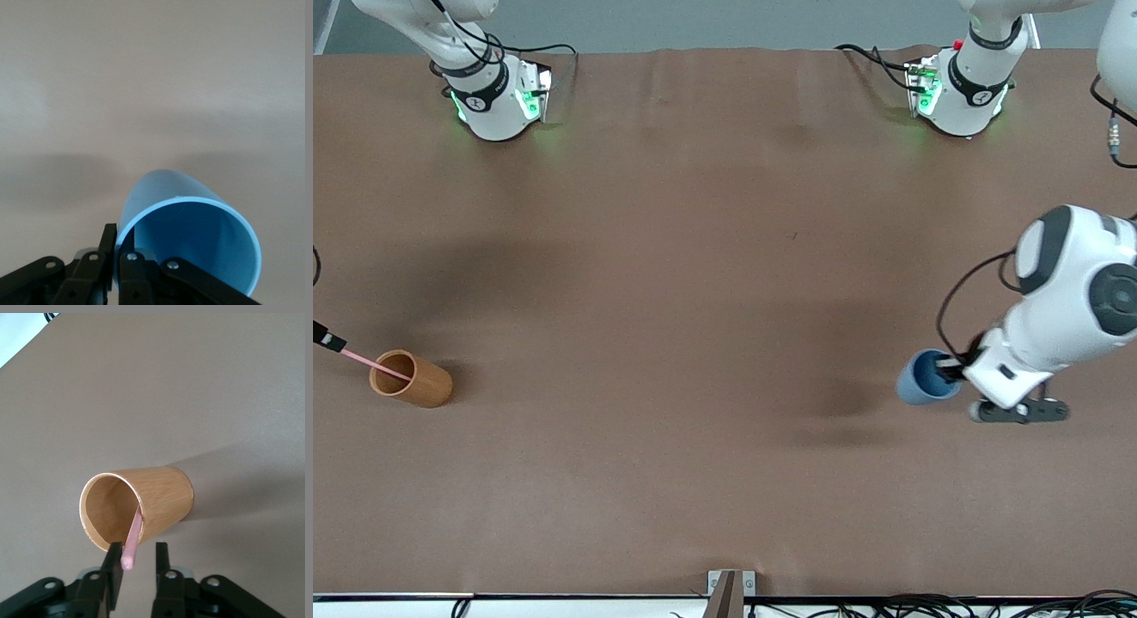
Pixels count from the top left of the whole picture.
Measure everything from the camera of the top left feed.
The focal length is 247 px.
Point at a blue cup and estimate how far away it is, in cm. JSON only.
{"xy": [195, 235], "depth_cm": 20.9}
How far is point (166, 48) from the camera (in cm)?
30.2
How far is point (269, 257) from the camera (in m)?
0.36
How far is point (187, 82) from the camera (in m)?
0.31
